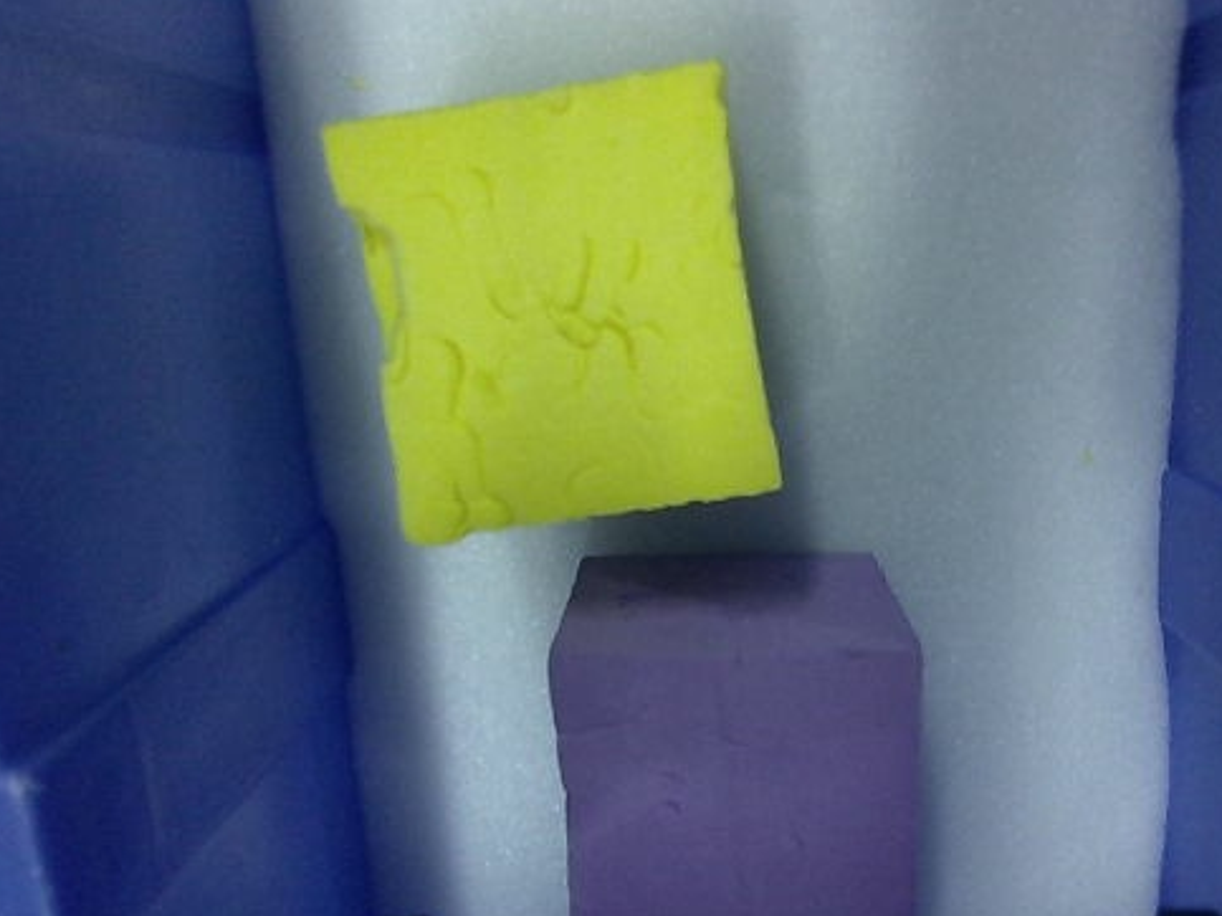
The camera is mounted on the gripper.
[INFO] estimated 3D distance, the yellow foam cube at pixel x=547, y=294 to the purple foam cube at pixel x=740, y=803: 3 inches
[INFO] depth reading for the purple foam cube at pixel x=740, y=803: 7 inches
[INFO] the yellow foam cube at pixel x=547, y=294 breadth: 2 inches
